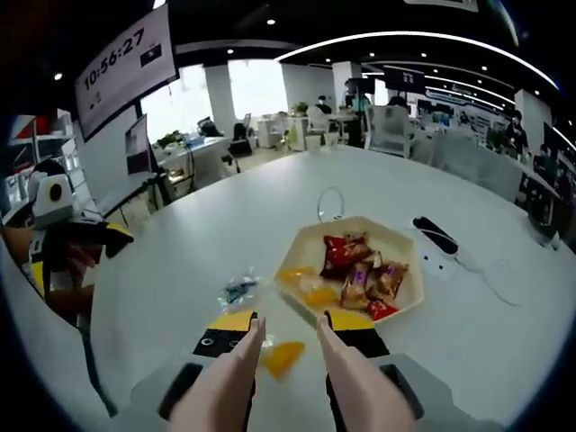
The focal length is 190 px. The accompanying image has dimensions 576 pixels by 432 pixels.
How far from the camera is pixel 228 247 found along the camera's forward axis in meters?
0.355

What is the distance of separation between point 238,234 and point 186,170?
4.007 meters

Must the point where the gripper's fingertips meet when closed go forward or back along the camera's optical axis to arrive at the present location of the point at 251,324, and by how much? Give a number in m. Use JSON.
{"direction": "back", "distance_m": 0.042}

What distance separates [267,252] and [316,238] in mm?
89

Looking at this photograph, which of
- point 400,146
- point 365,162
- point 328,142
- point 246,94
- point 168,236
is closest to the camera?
point 168,236

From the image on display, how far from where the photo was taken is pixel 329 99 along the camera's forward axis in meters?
5.383

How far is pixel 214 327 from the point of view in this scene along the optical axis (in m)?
0.079

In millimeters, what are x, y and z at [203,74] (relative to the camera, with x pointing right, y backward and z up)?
(-2154, -3235, 3667)

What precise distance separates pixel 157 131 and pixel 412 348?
493.9 cm

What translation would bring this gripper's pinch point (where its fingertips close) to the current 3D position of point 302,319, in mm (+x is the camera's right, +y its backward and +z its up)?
(3, -93, -67)

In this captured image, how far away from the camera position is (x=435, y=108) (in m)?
3.906

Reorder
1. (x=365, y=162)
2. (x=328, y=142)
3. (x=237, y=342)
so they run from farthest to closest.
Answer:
1. (x=328, y=142)
2. (x=365, y=162)
3. (x=237, y=342)

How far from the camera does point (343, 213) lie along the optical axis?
40.7cm

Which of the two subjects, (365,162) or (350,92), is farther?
(350,92)

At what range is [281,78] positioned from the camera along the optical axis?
444.2 centimetres

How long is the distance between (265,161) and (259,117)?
6.208 ft

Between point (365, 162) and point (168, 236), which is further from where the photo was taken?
point (365, 162)

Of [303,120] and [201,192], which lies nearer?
[201,192]

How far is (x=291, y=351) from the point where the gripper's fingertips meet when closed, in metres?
0.099

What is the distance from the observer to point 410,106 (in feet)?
6.119

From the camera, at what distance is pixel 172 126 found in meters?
3.377

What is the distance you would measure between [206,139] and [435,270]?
300.5 centimetres

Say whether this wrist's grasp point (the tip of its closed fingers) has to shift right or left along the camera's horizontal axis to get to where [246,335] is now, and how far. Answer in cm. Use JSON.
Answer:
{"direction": "left", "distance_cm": 3.2}

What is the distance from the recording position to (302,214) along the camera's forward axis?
1.382ft

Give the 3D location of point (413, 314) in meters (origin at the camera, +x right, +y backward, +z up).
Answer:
(0.162, -0.194, -0.121)

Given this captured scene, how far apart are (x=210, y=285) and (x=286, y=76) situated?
6076mm

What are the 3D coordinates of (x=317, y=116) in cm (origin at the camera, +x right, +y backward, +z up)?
(45.3, -298.2, 189.4)
